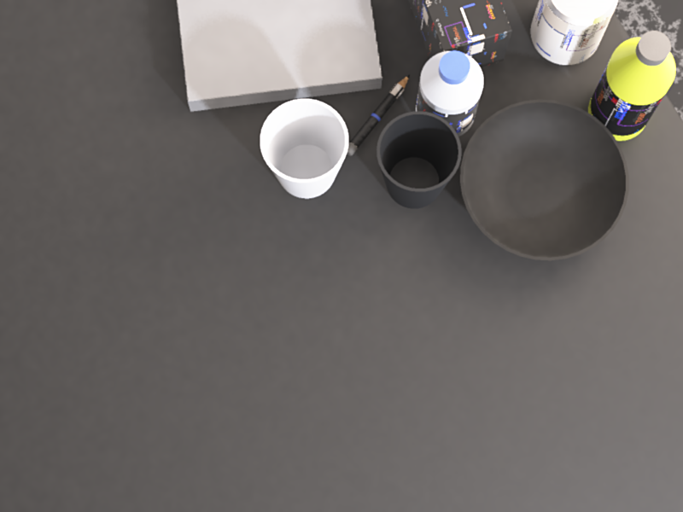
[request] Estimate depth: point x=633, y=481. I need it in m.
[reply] Roughly 1.37 meters
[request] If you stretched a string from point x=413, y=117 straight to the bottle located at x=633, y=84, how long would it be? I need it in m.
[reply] Roughly 0.21 meters
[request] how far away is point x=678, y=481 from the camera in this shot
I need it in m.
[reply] Roughly 1.37 meters
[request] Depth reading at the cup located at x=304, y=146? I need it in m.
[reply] Roughly 1.45 meters
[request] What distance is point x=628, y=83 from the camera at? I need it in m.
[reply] Roughly 1.33 meters
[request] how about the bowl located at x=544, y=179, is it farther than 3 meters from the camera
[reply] Nope
